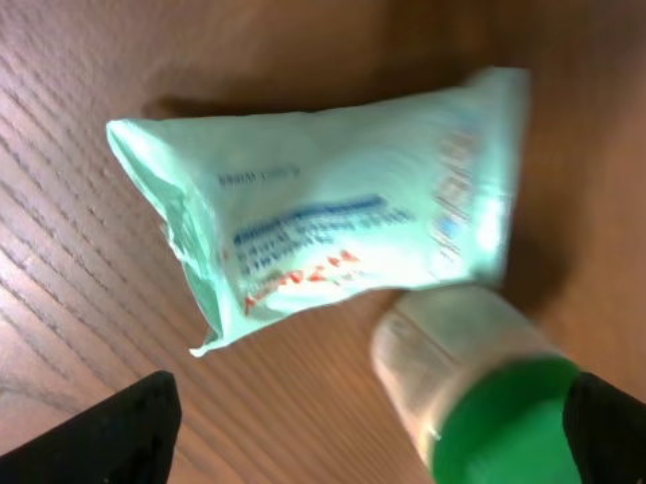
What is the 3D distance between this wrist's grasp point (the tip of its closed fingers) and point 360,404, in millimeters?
142

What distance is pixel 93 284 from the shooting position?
0.544ft

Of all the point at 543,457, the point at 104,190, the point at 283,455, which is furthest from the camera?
the point at 283,455

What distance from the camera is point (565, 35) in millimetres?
170

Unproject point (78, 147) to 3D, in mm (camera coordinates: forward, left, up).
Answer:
(146, 77, 30)

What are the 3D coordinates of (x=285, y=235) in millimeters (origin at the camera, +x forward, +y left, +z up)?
(142, 11, 2)

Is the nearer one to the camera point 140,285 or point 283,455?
point 140,285

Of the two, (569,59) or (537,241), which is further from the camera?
(537,241)

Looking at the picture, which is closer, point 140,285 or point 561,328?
point 140,285

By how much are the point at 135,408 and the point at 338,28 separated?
129 mm

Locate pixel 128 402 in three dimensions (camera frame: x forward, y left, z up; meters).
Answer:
(0.084, 0.035, -0.030)

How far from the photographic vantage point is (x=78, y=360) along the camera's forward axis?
177mm

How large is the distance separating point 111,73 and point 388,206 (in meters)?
0.096

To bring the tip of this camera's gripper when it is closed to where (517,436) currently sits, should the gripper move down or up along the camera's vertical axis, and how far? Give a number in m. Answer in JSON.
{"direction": "down", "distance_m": 0.026}

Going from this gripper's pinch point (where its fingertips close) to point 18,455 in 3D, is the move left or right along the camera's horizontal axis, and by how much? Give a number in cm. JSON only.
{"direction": "left", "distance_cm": 5.2}

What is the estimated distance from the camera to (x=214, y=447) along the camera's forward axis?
0.213 meters

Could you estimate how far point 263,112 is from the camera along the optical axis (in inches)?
6.10

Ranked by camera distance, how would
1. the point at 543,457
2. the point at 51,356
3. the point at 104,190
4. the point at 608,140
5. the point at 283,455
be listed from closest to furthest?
the point at 543,457, the point at 104,190, the point at 51,356, the point at 608,140, the point at 283,455

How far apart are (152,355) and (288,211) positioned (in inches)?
3.62

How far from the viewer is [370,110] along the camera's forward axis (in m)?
0.146

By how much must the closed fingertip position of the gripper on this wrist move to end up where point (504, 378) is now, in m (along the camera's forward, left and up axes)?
(0.042, -0.050, -0.011)

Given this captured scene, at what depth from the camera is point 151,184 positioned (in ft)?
0.434

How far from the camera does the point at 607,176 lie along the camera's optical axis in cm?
20.7

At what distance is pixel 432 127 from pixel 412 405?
0.328 feet

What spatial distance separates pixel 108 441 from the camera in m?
0.078

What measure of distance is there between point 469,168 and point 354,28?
6.3 centimetres

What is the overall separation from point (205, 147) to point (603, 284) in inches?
9.15
